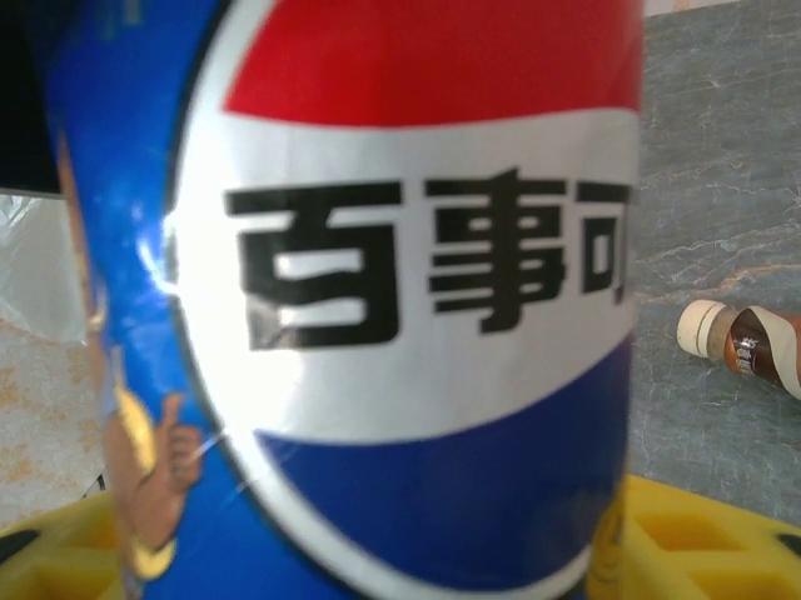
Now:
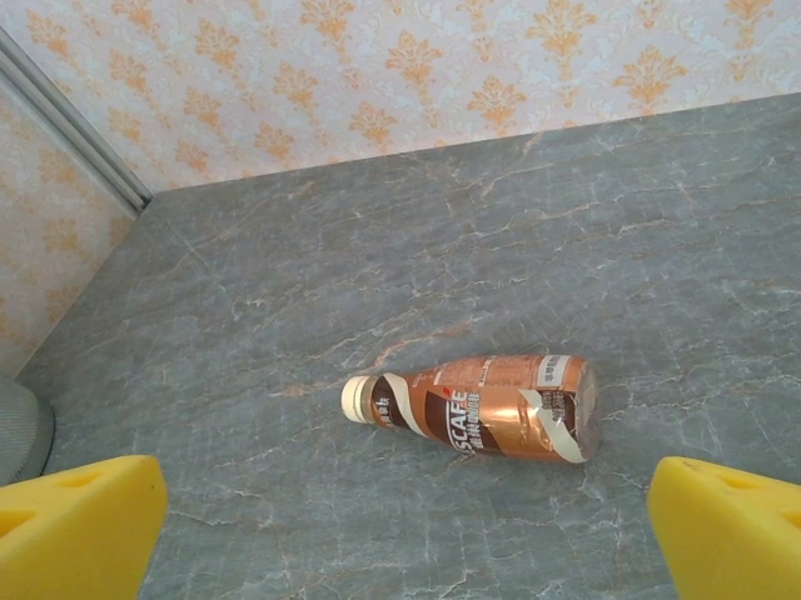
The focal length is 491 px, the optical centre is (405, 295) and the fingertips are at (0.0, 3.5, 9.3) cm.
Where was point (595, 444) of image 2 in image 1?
out of view
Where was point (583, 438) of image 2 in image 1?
out of view
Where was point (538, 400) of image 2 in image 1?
out of view
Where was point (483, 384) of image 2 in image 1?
out of view
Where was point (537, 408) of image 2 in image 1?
out of view
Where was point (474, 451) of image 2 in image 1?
out of view
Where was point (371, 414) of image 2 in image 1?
[721, 352]
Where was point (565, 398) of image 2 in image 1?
out of view
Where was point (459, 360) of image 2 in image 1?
out of view
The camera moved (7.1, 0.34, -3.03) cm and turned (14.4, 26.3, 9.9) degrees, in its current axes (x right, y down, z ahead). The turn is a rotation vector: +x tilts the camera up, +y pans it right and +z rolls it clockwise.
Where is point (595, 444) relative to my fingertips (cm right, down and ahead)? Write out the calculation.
Match in image 1: out of view, so can't triangulate
Depth by eye ≈ 27.7 cm
Right of the camera = (x - centre x) * depth / focal length = (595 - 405) * 27.7 / 491 = 10.7 cm
Down from the camera = (y - centre y) * depth / focal length = (444 - 295) * 27.7 / 491 = 8.4 cm
Offset = (right, down, depth) - fingertips = (10.7, 8.4, 27.7) - (0.0, 3.5, 9.3) = (10.7, 4.9, 18.4) cm
Would the fingertips close on that exact spot? no
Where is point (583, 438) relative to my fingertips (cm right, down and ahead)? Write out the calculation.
Match in image 1: out of view, so can't triangulate
Depth by eye ≈ 25.8 cm
Right of the camera = (x - centre x) * depth / focal length = (583 - 405) * 25.8 / 491 = 9.4 cm
Down from the camera = (y - centre y) * depth / focal length = (438 - 295) * 25.8 / 491 = 7.5 cm
Offset = (right, down, depth) - fingertips = (9.4, 7.5, 25.8) - (0.0, 3.5, 9.3) = (9.4, 4.0, 16.5) cm
Would the fingertips close on that exact spot? no
